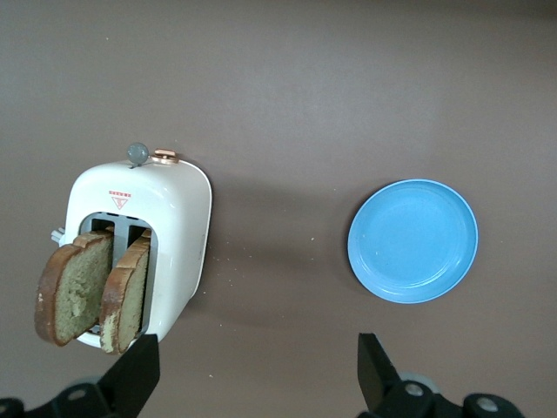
Q: Sideways and up-down adjustment to point the claw at the toaster at (157,192)?
(1) right: 5 inches, up: 3 inches
(2) left: 5 inches, down: 3 inches
(3) left: 5 inches, up: 3 inches
(4) right: 5 inches, down: 3 inches
A: 3
Q: Is the gripper more to the left than the blue plate at (412,237) is?
(1) No
(2) Yes
A: 2
Q: By how much, and which way, is the slice at (76,272) off to the side of the gripper?
(1) left: 8 inches
(2) right: 8 inches
A: 1
Q: Compute the distance along the gripper's forward axis from the finger tips to the slice at (76,272).
(1) 2 inches
(2) 13 inches
(3) 3 inches
(4) 6 inches
A: 4
